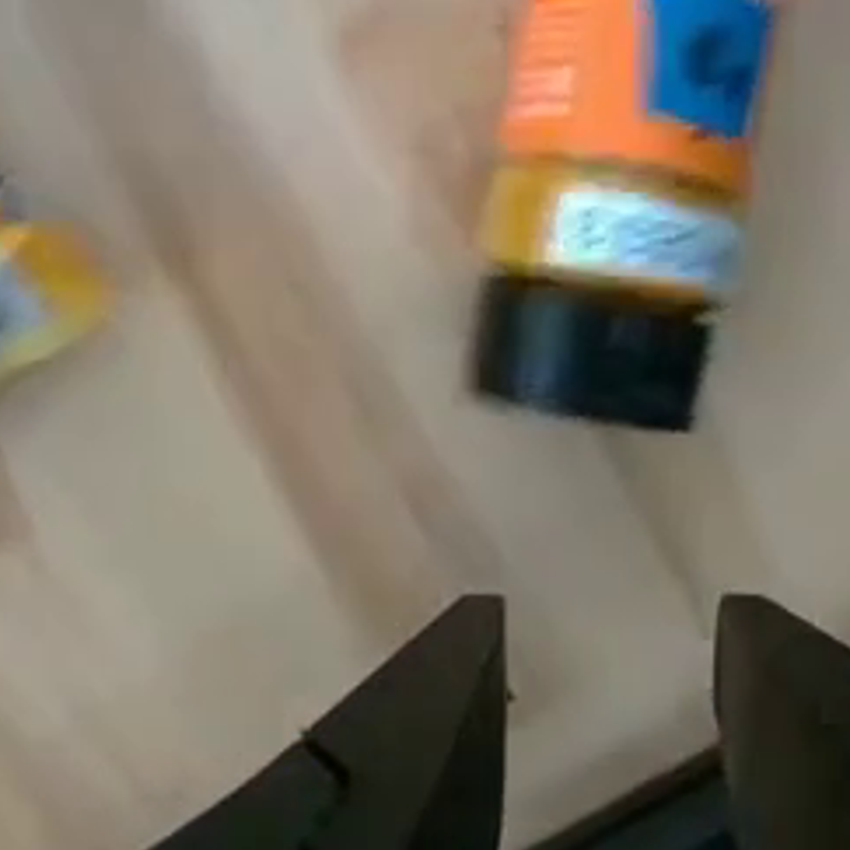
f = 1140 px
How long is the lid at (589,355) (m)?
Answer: Around 0.039 metres long.
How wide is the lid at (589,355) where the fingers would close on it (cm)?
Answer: Best guess: 2.1 centimetres.
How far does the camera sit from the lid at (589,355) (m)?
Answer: Somewhere near 0.191 metres.
